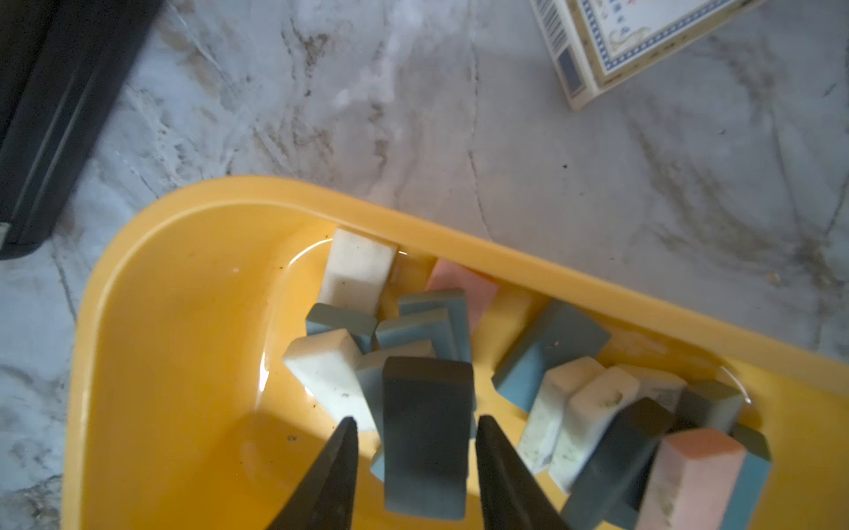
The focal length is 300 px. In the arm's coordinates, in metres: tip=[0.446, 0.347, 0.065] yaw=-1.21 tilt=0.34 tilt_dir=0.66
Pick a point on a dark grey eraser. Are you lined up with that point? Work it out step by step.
Dark grey eraser: pixel (426, 435)
Going straight down, the gripper lands at: (420, 433)
Offset right in the image ≈ 0.004 m
Offset up in the image ≈ 0.009 m
Image right, in the arm's axes = (cos(yaw), sin(yaw)) = (cos(-1.21), sin(-1.21)) = (0.353, -0.936)
Image up, in the arm's axes = (-sin(yaw), cos(yaw)) = (0.936, 0.353)
Move = offset right · image right + offset up · image up = 0.004 · (0.353, -0.936) + 0.009 · (0.936, 0.353) = (0.010, -0.001) m
Target = tip + move = (0.446, 0.347) + (0.010, -0.001) = (0.456, 0.346) m
Length of the move = √(0.010² + (-0.001)²) = 0.010 m
Lined up (within 0.02 m)? 0.010 < 0.02, so yes
